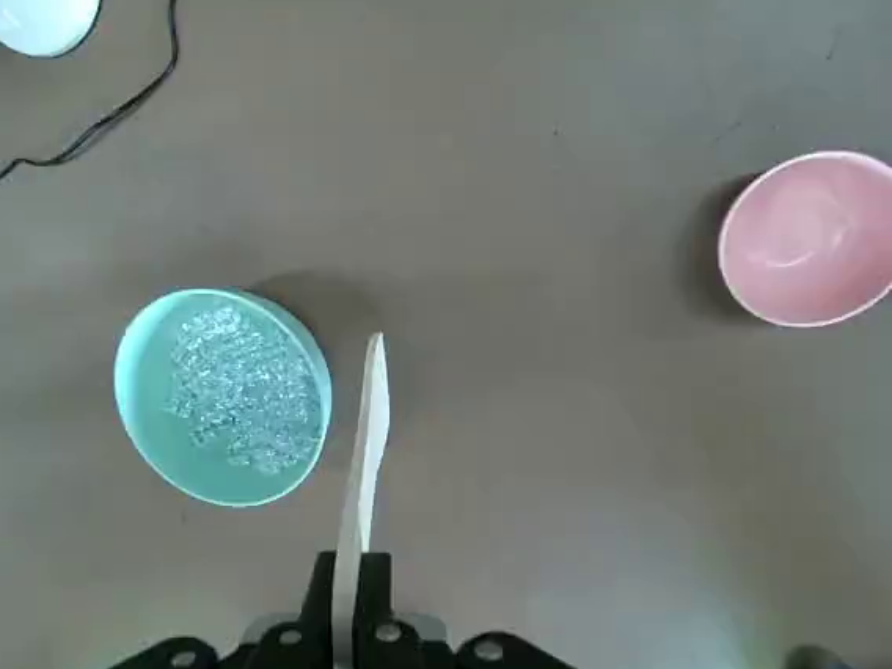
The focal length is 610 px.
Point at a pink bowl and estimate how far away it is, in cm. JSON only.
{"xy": [806, 234], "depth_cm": 45.9}
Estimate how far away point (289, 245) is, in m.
0.567
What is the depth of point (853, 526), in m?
0.526
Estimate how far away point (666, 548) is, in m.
0.572
